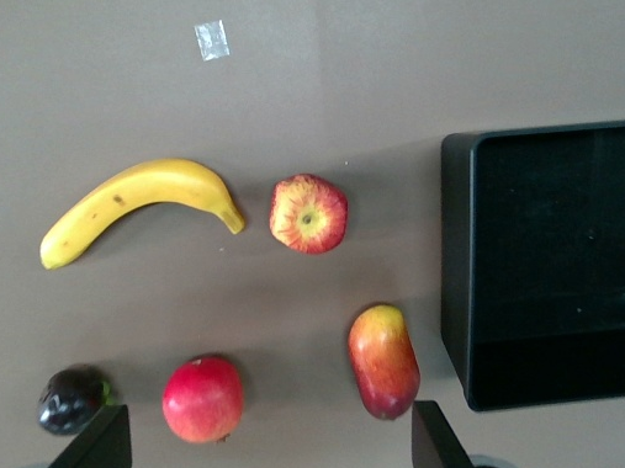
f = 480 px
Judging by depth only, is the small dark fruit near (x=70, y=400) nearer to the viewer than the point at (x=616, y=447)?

Yes

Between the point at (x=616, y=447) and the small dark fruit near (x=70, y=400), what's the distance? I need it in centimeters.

Approx. 60.9 cm

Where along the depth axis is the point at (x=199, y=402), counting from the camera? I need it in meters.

Approx. 0.442 m

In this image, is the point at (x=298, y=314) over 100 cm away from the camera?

No

